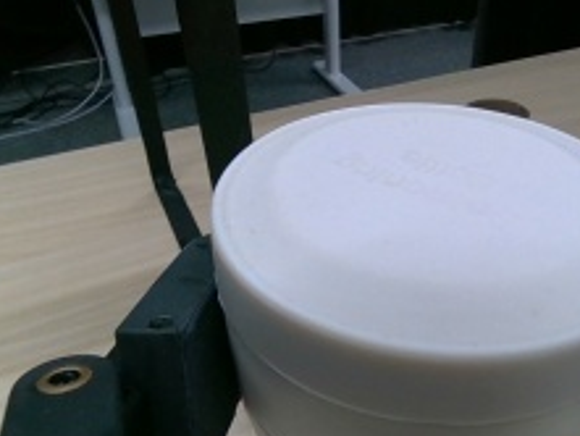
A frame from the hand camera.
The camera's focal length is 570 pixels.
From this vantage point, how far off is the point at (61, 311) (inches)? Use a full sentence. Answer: From the viewpoint of this photo, the point at (61, 311) is 11.1in away.
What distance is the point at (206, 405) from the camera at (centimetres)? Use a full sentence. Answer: The distance between the lens and the point at (206, 405) is 7.8cm.
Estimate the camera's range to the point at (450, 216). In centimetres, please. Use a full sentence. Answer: The distance between the lens and the point at (450, 216) is 7.1cm.
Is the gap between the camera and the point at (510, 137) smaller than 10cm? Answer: Yes.
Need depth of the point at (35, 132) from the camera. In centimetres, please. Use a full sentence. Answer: In this image, the depth of the point at (35, 132) is roughly 180.0cm.
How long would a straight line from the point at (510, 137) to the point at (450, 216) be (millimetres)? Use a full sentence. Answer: The point at (510, 137) and the point at (450, 216) sit about 24mm from each other.
